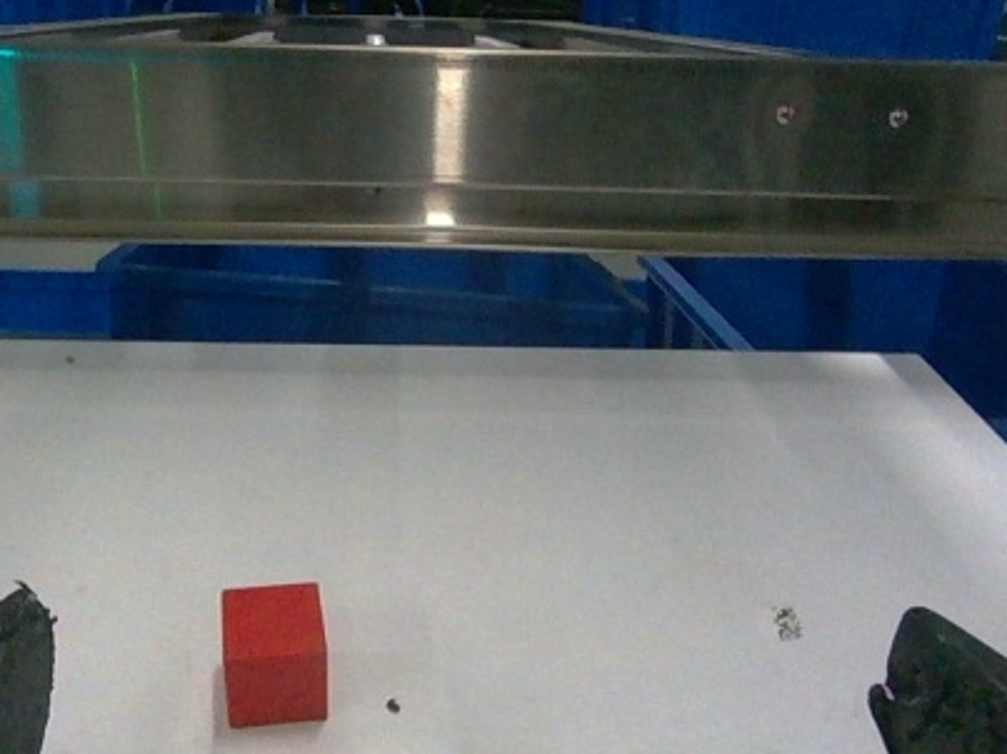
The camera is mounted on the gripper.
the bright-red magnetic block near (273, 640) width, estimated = 3.4 centimetres
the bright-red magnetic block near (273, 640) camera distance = 34.2 centimetres
